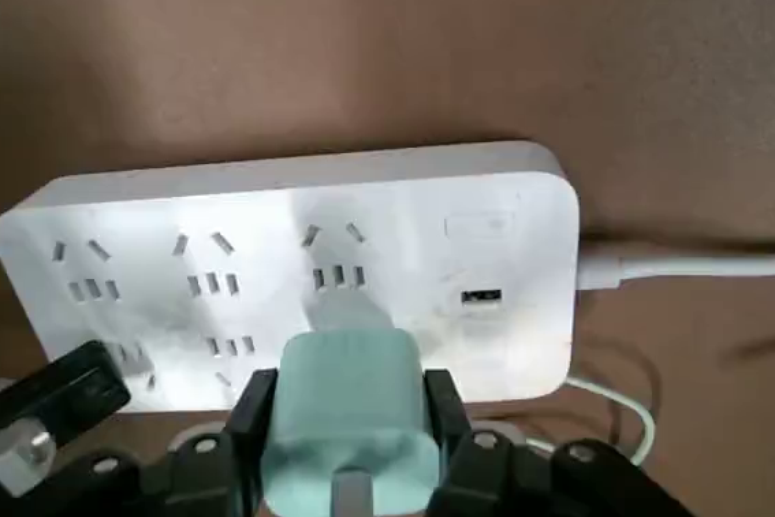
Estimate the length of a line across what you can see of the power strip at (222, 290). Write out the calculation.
Real size ≈ 18.0 cm
Endpoints: (24, 305), (575, 265)
Size in pixels = √((575 − 24)² + (305 − 265)²) = 552 px
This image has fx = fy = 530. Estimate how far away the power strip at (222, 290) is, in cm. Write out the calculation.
Depth = focal length × real size / size in pixels = 530 × 18.0 / 552 = 17.3 cm
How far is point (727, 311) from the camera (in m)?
0.200
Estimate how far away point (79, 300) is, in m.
0.173
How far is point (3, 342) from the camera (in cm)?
21.7
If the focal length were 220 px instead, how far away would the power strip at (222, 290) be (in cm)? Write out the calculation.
Depth = focal length × real size / size in pixels = 220 × 18.0 / 552 = 7.2 cm
